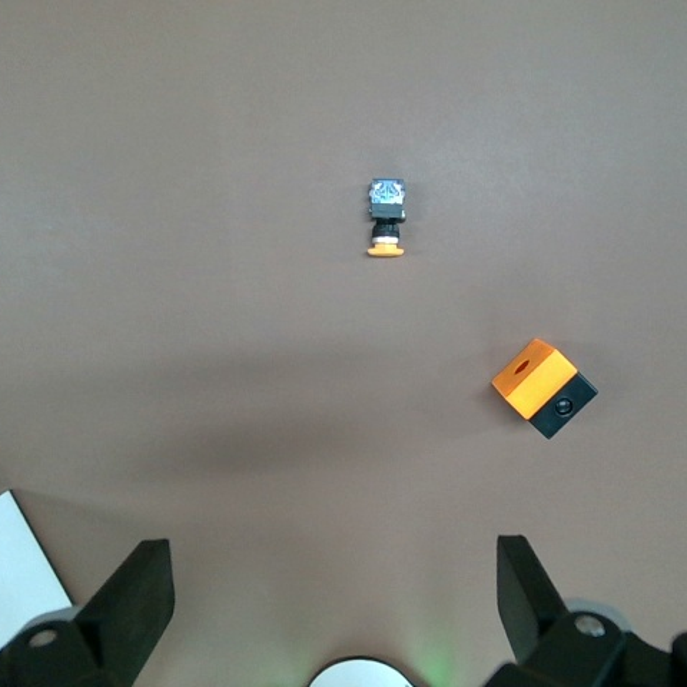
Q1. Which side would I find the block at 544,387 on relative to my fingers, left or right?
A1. right

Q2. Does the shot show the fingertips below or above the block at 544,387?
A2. below

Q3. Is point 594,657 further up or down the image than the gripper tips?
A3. down

